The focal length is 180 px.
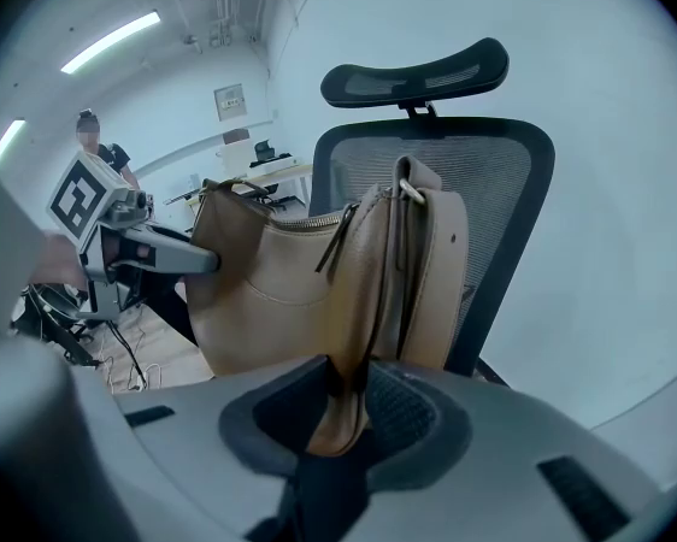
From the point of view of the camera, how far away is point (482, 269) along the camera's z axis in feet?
0.778

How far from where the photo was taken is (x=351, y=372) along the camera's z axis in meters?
0.099

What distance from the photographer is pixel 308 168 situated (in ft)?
3.481

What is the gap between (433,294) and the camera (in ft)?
0.308

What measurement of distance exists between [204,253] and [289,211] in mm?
2653

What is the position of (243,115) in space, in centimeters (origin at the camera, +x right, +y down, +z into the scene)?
(-150.3, -240.9, 213.6)

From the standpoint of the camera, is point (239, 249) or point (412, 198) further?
point (239, 249)

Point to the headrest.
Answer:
[414,81]

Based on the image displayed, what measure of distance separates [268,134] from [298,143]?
133.1 centimetres

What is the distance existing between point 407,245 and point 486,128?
0.370 metres

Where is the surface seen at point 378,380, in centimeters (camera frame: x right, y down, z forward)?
(2.0, 5.6, 8.4)

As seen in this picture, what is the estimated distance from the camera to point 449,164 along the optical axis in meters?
0.276

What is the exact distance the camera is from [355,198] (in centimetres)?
39.0

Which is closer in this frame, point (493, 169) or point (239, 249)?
point (239, 249)

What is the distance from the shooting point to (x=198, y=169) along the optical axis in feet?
7.556

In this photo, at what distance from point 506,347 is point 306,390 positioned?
74.3cm

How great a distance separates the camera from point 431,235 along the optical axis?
9.3cm

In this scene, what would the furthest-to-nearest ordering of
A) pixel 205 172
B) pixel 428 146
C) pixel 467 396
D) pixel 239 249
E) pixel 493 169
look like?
pixel 205 172, pixel 428 146, pixel 493 169, pixel 239 249, pixel 467 396
